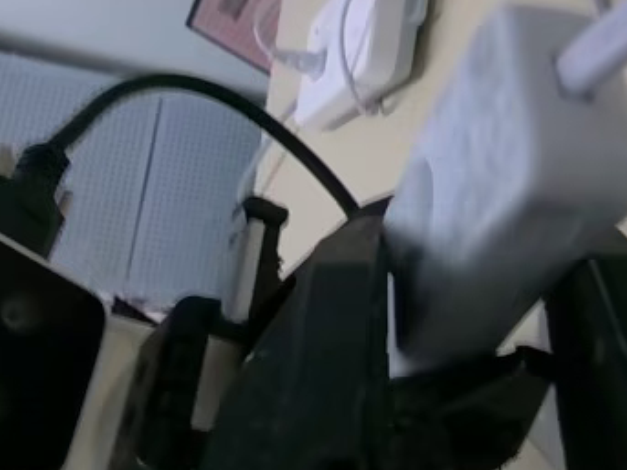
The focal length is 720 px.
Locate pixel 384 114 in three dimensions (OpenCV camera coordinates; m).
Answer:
(0.045, -0.076, 0.446)

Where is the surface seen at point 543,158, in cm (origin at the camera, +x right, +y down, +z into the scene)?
(2.1, -0.7, 6.3)

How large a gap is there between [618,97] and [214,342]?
0.12 meters

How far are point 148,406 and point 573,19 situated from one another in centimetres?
12.1

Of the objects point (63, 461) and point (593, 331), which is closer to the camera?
point (593, 331)

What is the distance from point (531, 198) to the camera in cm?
6.5

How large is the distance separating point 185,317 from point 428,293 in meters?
0.10

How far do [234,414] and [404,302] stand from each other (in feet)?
0.09

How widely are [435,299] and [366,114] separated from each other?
0.38 metres

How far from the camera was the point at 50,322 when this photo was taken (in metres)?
0.16

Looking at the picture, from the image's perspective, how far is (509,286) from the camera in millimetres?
78

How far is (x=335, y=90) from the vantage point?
0.45m

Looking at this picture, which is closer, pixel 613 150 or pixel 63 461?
pixel 613 150

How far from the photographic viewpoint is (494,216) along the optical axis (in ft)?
0.23

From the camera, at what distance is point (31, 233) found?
0.18 metres

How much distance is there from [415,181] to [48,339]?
0.356ft

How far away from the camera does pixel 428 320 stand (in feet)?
0.28

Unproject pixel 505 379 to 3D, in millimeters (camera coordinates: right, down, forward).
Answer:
(24, 18, 89)

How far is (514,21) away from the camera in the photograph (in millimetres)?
68

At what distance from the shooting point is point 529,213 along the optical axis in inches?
2.62
